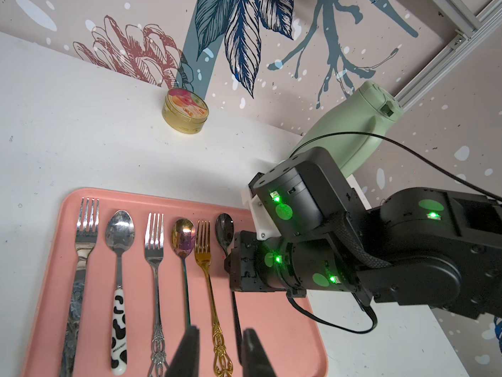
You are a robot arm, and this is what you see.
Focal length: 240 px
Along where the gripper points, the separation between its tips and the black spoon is 11in.
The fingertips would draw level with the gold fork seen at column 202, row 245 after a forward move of 10in.
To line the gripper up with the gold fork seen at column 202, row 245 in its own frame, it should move 1in to the left and 6in down.
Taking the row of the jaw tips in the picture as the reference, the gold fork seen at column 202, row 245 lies above it.
